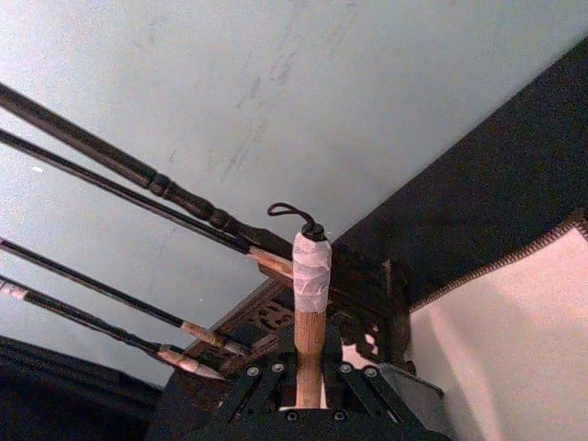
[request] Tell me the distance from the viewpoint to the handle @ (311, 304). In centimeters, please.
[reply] 13.3 centimeters
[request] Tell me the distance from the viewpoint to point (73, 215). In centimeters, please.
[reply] 51.0 centimeters
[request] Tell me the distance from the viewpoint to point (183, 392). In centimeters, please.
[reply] 72.6 centimeters
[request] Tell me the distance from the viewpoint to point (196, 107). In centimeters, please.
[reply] 35.7 centimeters
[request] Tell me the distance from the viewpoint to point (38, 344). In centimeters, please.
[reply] 89.9 centimeters
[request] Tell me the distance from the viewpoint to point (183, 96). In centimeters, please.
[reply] 35.1 centimeters
